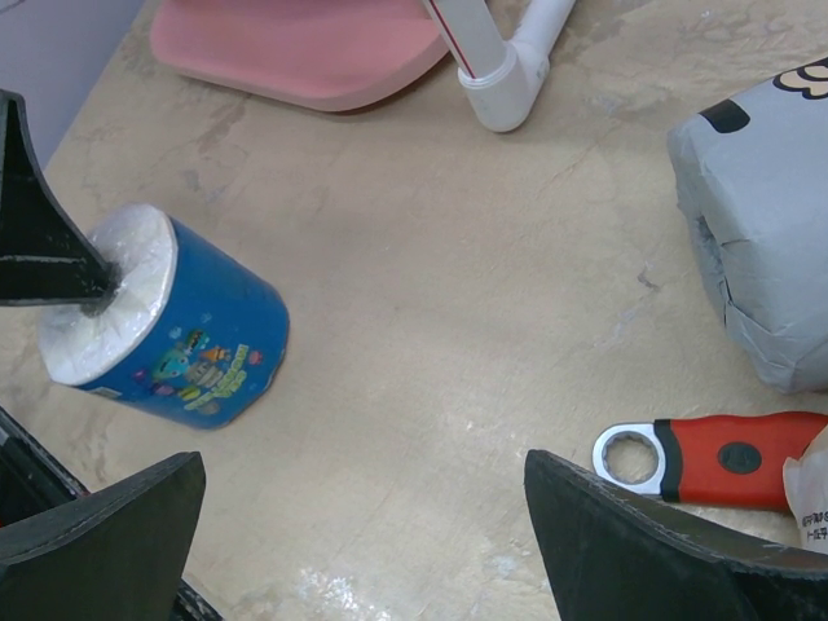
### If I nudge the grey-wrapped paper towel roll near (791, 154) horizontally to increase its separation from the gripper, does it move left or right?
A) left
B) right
B) right

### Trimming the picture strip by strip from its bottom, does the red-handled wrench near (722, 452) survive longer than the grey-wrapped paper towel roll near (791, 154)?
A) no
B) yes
A) no

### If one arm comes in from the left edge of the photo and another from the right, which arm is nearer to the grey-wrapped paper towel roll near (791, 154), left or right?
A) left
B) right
B) right

